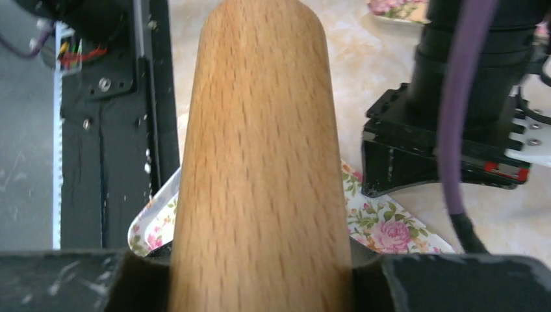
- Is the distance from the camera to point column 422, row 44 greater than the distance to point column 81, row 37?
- nope
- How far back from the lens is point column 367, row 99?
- It's about 29.8 centimetres away.
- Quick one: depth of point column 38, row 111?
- Looks like 36.2 centimetres.
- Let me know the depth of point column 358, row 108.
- Roughly 29.8 centimetres from the viewpoint.
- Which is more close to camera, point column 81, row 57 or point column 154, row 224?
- Looks like point column 154, row 224.
